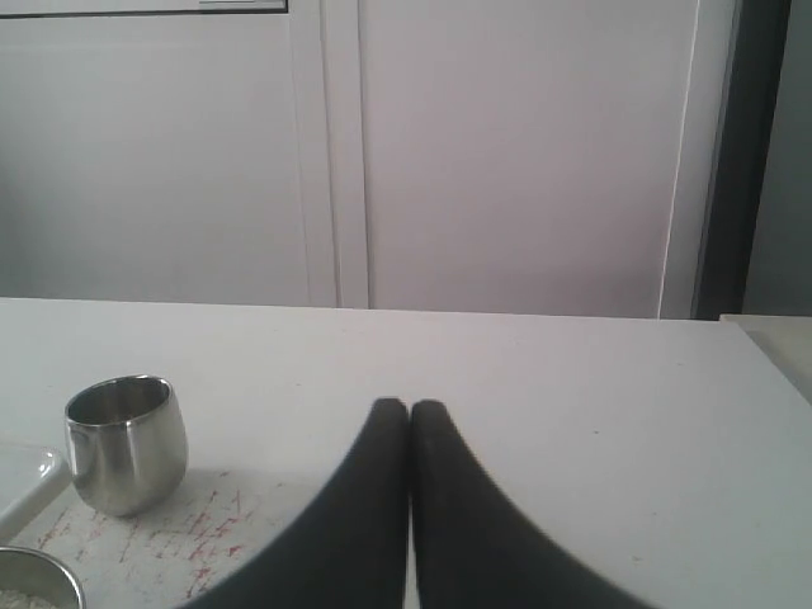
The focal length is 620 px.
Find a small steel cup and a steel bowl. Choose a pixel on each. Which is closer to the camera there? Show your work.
Small steel cup: at (128, 449), depth ~ 40.5 cm
Steel bowl: at (29, 571), depth ~ 31.3 cm
Depths: 31.3 < 40.5
Answer: steel bowl
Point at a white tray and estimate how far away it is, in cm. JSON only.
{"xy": [34, 475], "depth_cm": 46.4}
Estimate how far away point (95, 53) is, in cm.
115.8
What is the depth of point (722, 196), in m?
1.072
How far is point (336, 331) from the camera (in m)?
0.737
